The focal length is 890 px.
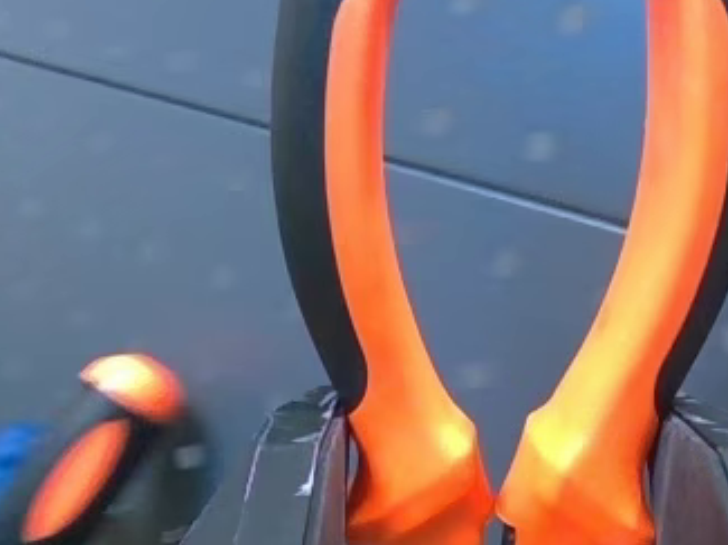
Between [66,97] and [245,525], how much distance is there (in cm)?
18.7

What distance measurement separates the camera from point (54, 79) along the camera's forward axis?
0.259 meters

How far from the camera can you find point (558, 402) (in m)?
0.125

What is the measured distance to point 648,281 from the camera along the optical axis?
11.8 centimetres

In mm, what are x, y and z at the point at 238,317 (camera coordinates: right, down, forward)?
(-32, 12, 224)

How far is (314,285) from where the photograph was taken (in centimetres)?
12.0

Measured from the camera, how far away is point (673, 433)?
0.119m

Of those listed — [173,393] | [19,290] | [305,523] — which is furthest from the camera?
[19,290]

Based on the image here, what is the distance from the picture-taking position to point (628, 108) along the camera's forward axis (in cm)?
17.0

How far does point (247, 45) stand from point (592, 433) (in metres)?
0.138

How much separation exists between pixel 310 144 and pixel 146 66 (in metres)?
0.137

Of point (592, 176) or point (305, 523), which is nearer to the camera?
point (305, 523)

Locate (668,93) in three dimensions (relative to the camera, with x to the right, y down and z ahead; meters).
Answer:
(0.040, -0.023, 0.116)

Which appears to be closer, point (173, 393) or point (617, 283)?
point (617, 283)

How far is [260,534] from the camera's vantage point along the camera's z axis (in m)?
0.099

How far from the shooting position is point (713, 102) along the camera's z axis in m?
0.113

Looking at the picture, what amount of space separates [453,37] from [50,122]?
0.129m

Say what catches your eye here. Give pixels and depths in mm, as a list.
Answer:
- pliers (617, 321): 121 mm
